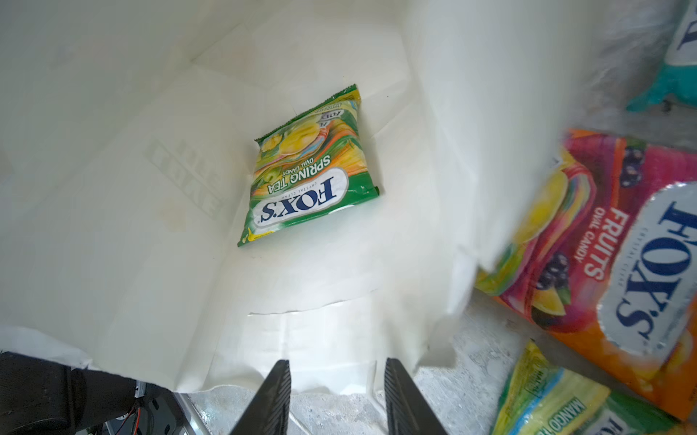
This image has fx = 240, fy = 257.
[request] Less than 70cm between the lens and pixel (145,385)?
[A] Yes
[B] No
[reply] [A] Yes
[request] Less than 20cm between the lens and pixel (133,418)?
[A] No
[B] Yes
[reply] [A] No
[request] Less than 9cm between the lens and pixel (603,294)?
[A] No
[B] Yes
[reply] [A] No
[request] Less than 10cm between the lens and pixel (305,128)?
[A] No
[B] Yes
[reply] [A] No
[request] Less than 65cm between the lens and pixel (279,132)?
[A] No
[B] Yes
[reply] [B] Yes
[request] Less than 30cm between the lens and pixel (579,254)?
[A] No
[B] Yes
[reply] [B] Yes
